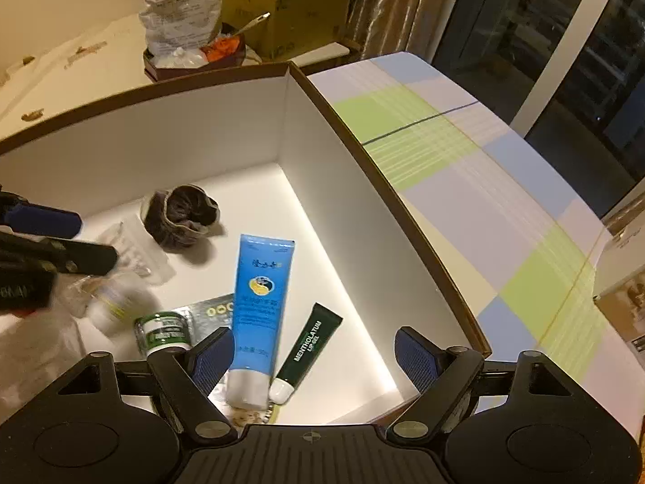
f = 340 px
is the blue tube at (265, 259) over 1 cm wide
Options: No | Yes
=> Yes
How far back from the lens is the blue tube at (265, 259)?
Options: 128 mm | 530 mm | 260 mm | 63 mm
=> 260 mm
